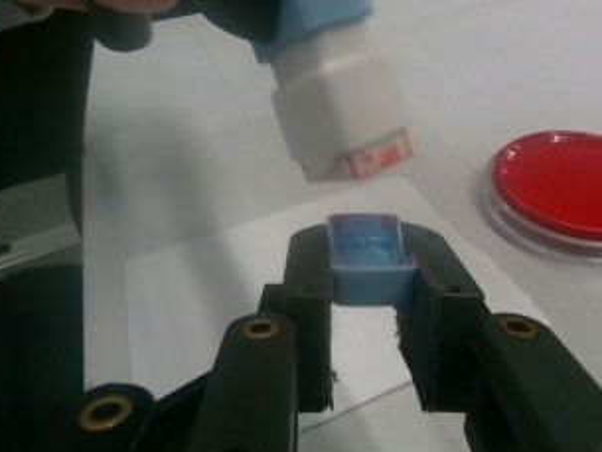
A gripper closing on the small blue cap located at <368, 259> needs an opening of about 0.7 inches.
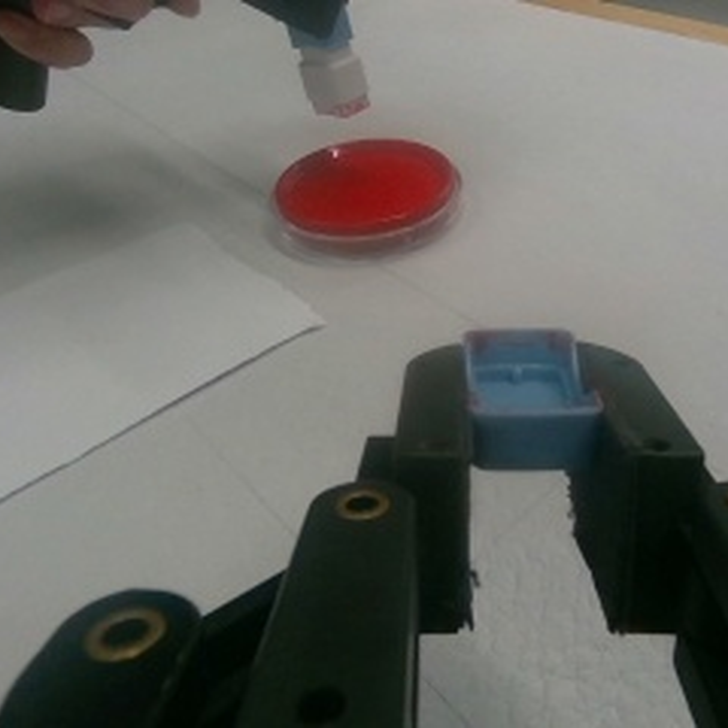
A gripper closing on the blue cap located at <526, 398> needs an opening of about 0.7 inches.
